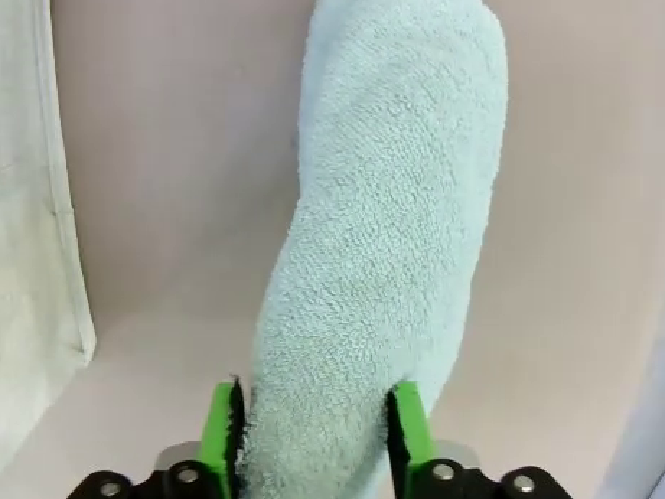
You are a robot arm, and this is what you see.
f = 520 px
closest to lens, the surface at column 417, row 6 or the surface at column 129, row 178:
surface at column 417, row 6
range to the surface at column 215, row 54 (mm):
240
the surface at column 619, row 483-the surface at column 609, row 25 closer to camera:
surface at column 609, row 25
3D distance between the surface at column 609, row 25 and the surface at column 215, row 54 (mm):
200
